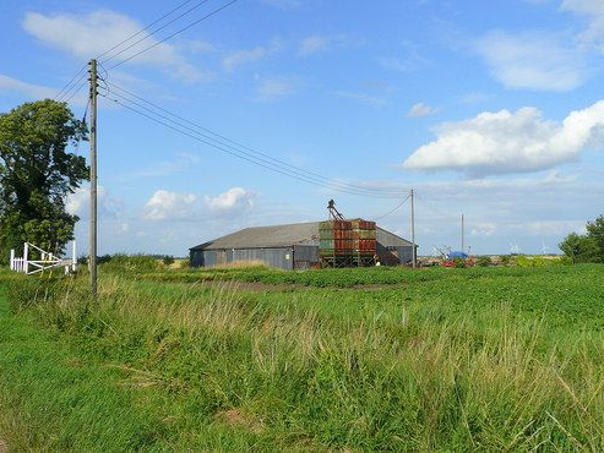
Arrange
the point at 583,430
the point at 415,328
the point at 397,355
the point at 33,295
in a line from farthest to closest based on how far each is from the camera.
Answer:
the point at 33,295, the point at 415,328, the point at 397,355, the point at 583,430

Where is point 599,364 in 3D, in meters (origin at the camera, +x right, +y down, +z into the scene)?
(4.06, 1.88, 8.65)

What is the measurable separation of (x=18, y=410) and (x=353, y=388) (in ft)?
13.6

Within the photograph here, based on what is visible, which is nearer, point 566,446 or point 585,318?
point 566,446

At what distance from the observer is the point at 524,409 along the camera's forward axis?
6.12 metres

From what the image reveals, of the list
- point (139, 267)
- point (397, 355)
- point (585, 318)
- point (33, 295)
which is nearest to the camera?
point (397, 355)

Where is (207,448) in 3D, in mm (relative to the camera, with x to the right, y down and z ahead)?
(-980, 2315, 6717)

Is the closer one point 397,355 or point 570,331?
point 397,355

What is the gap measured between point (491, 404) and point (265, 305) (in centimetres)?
1107

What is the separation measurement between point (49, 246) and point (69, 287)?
3293cm

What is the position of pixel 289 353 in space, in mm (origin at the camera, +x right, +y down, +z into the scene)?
(-166, 1734, 8789)

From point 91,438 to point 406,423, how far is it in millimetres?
3362

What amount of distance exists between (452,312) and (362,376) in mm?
8608

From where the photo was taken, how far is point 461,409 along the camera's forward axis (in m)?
6.32

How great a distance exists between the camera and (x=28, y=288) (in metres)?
21.2

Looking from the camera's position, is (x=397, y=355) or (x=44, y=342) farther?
(x=44, y=342)

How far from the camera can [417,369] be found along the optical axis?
7298 millimetres

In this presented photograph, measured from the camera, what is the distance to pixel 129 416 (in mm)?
7893

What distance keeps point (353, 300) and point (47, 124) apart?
39097 millimetres

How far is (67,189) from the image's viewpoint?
179ft

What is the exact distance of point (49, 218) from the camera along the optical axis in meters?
53.4

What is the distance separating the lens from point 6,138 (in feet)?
167

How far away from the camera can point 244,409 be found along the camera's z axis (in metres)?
8.05
